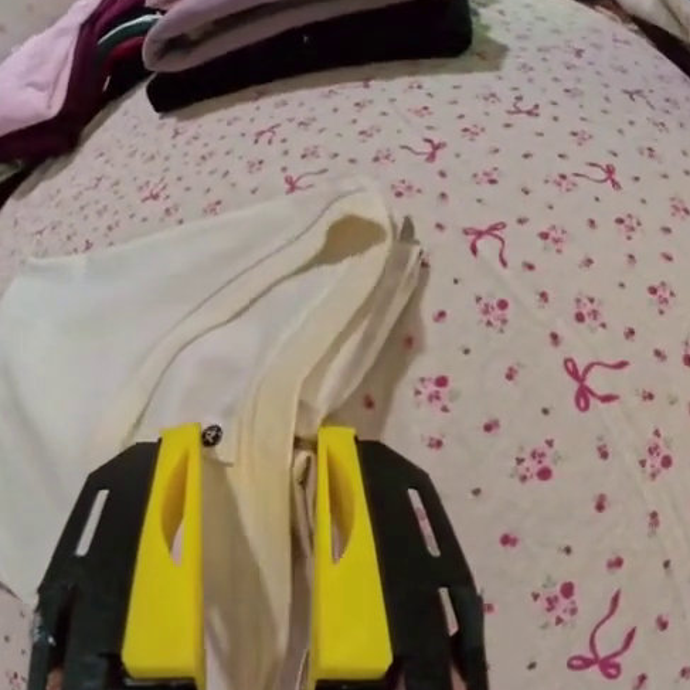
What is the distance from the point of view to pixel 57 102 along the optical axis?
20.39 inches

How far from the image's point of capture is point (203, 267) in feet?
0.864

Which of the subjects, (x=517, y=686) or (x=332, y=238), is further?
(x=332, y=238)

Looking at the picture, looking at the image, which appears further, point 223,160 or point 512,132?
point 223,160

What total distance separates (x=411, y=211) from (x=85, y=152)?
599mm

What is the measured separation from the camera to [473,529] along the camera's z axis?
16.8cm

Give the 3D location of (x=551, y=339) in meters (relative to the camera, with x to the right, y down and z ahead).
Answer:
(0.112, -0.007, 0.206)

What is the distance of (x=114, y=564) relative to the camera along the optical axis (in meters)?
0.059

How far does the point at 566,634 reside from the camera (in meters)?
0.134

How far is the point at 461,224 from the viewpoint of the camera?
0.850 feet

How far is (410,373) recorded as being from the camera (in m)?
0.215

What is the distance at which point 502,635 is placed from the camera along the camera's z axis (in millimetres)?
141

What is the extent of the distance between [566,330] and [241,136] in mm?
359

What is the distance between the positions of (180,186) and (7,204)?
1.769ft

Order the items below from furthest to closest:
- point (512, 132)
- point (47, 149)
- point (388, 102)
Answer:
1. point (47, 149)
2. point (388, 102)
3. point (512, 132)

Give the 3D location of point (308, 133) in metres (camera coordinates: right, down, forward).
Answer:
(-0.026, -0.203, 0.361)

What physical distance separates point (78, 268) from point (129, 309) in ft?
0.393

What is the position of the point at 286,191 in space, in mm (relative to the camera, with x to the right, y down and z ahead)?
(-43, -128, 321)

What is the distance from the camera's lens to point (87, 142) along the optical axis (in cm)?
57.8

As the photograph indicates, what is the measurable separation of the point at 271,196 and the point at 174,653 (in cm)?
33.0

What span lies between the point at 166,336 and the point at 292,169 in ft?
0.627

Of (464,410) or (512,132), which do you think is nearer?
(464,410)

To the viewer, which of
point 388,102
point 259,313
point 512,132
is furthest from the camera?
point 388,102
